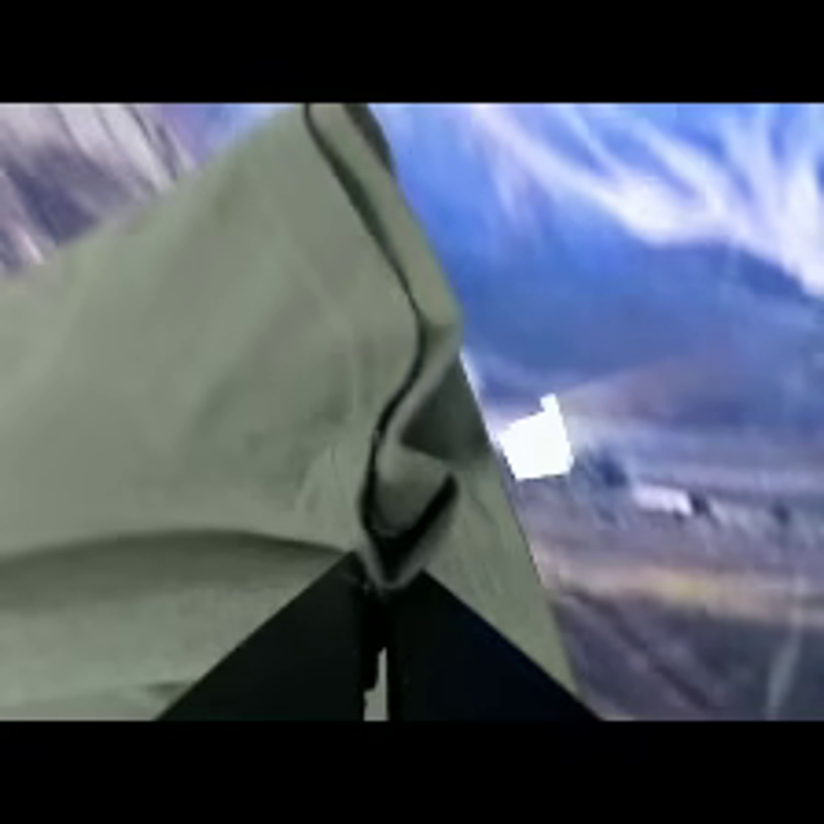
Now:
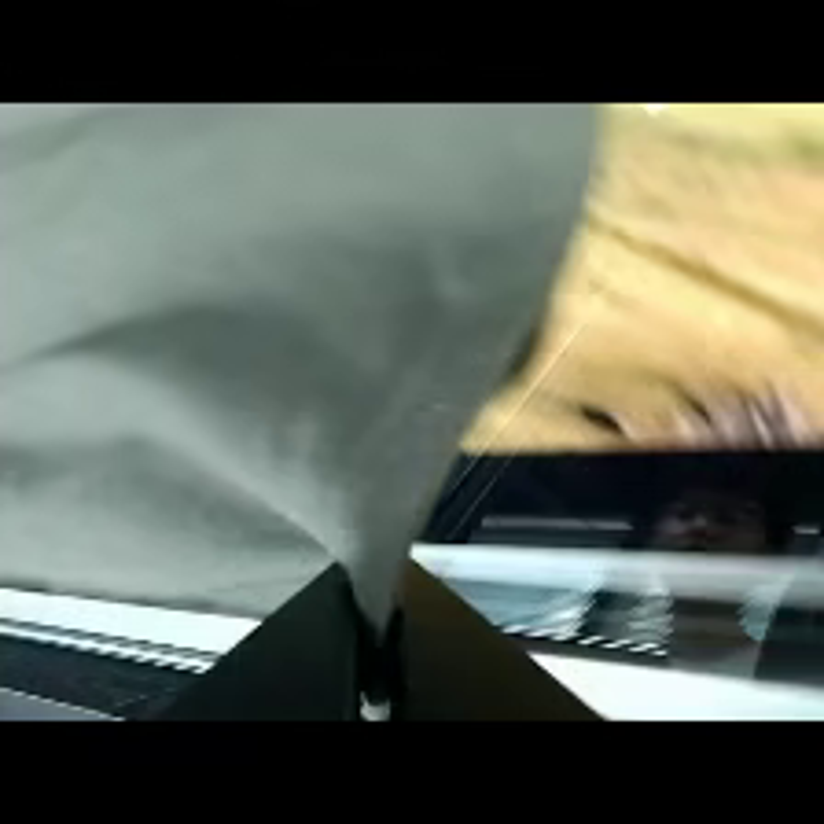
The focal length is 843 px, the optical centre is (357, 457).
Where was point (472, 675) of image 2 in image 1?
on the gripper
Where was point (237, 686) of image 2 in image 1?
on the gripper
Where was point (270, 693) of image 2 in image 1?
on the gripper
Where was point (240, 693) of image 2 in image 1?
on the gripper
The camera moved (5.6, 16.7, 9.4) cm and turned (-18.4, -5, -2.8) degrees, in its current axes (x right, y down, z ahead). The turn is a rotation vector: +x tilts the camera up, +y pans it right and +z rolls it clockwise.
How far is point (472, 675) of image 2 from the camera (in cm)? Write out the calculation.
In image 1: it moves with the camera, so can't triangulate
Depth by eye ≈ 13.6 cm
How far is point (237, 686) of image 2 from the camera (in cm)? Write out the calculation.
In image 1: it moves with the camera, so can't triangulate
Depth by eye ≈ 13.0 cm
